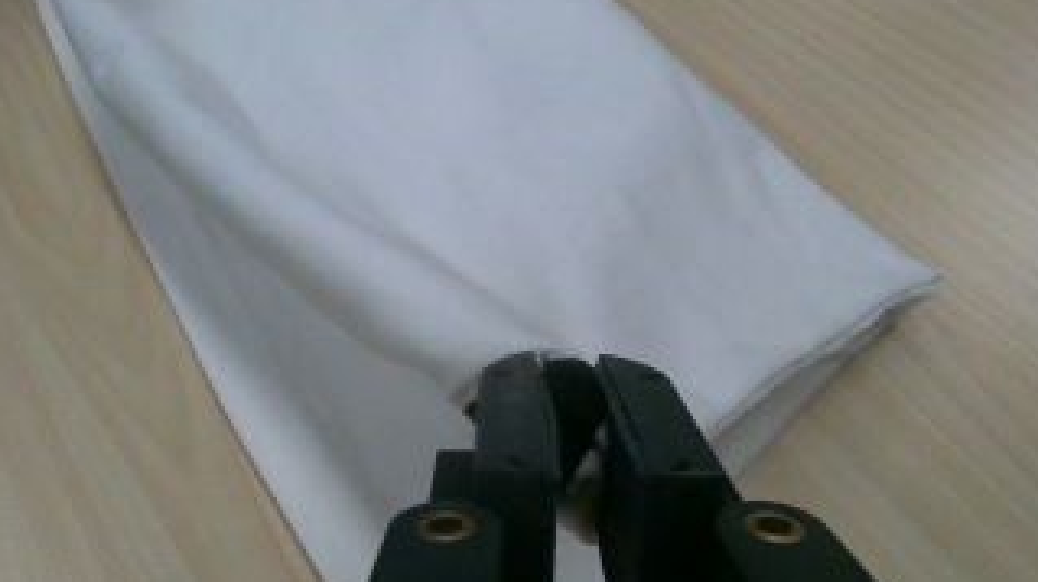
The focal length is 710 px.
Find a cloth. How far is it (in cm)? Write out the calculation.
Location: (440, 183)
Edge pixels: (182, 318), (691, 77)
Size in the image = √((691 − 182)² + (318 − 77)²) = 563 px
Physical size ≈ 18.1 cm
Depth = focal length × physical size ÷ size in the image = 710 × 18.1 ÷ 563 = 22.8 cm
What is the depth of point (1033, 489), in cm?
17.4
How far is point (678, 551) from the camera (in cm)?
7.6
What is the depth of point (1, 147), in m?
0.236
